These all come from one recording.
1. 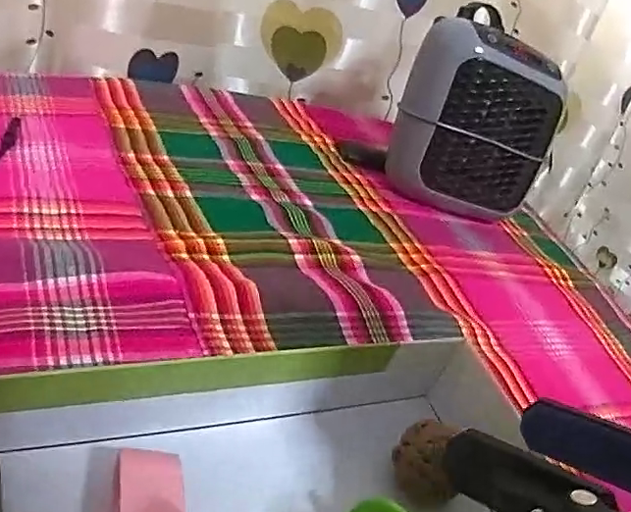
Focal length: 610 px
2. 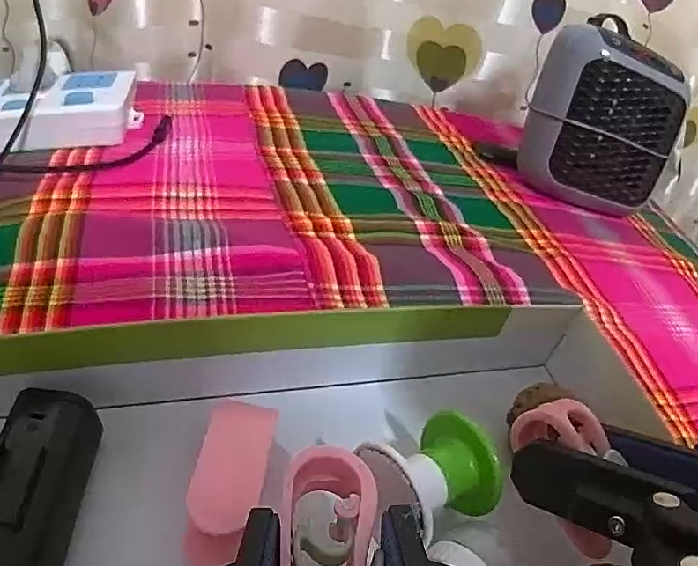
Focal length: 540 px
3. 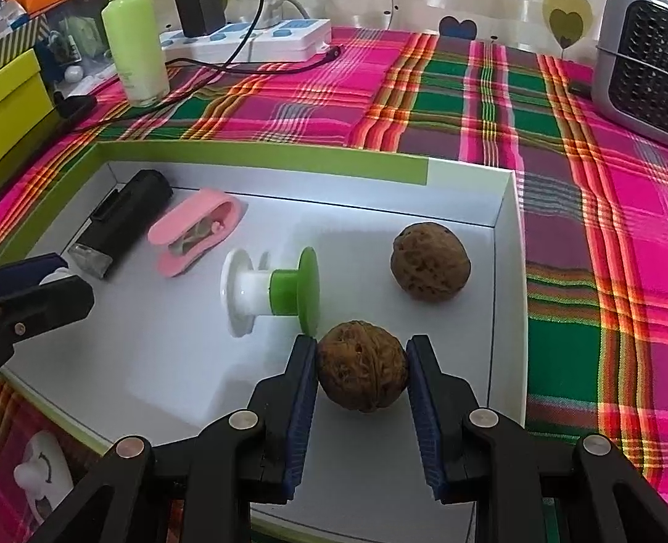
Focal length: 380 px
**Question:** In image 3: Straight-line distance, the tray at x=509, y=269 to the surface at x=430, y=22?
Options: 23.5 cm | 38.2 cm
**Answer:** 38.2 cm

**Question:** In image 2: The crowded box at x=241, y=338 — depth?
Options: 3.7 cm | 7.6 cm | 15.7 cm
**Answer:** 15.7 cm

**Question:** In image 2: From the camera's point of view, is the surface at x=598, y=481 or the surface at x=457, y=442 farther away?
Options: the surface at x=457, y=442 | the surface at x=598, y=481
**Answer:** the surface at x=457, y=442

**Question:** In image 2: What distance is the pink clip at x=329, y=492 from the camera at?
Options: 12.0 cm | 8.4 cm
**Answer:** 12.0 cm

